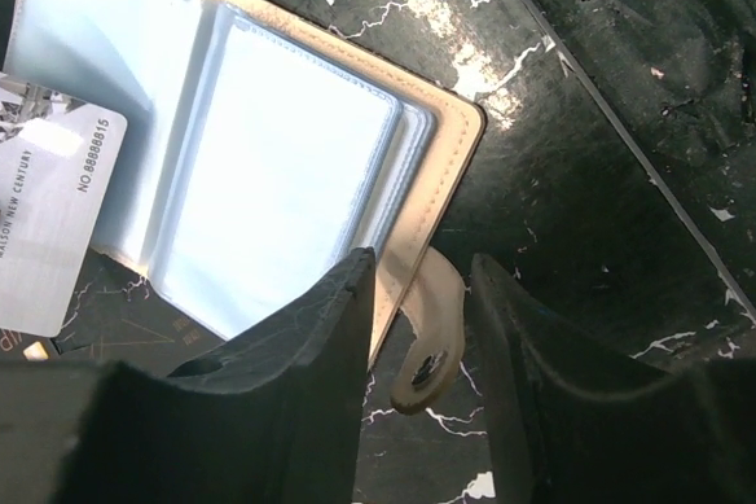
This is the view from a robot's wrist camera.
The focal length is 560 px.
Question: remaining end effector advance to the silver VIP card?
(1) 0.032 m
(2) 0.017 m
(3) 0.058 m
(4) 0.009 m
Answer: (1)

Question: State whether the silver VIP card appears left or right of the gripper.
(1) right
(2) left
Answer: (2)

